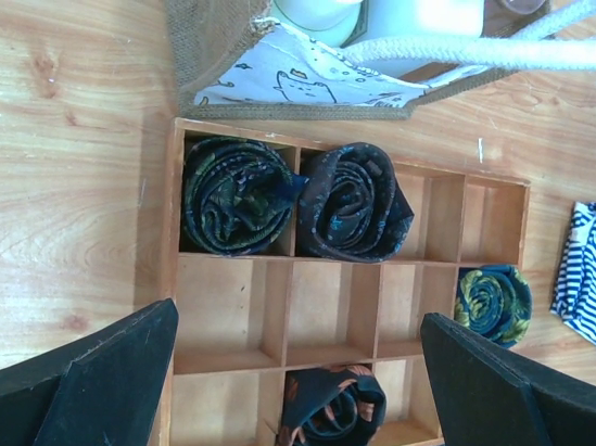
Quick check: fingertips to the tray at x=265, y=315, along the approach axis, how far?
approximately 4.4 inches
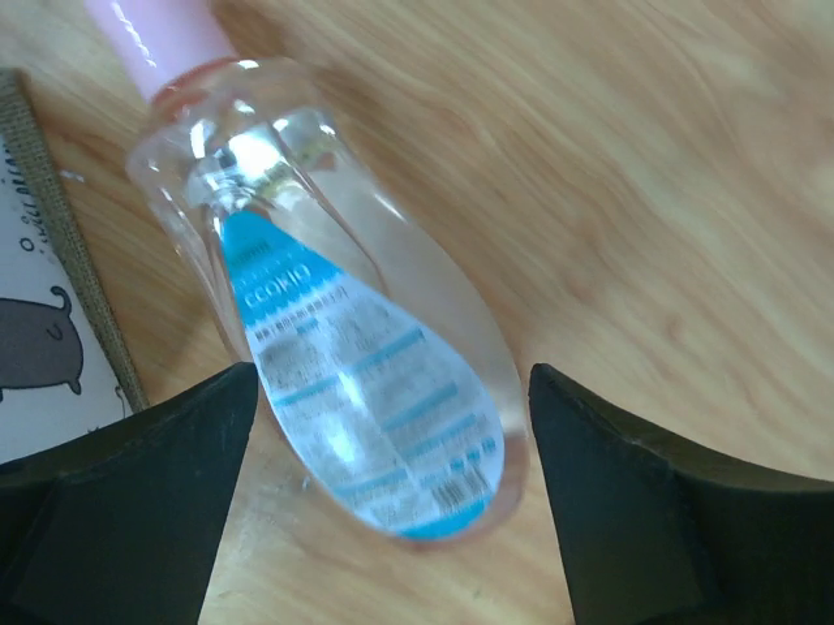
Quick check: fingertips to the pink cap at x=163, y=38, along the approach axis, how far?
approximately 2.5 inches
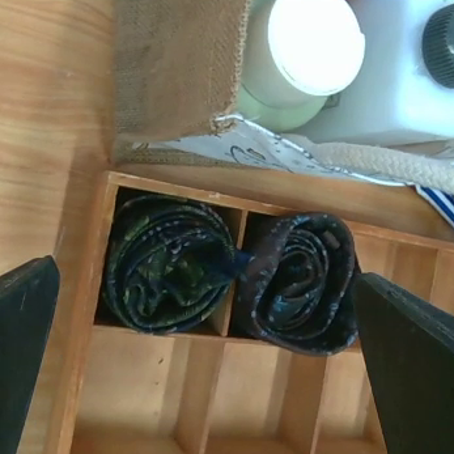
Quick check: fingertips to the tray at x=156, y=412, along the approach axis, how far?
approximately 1.5 inches
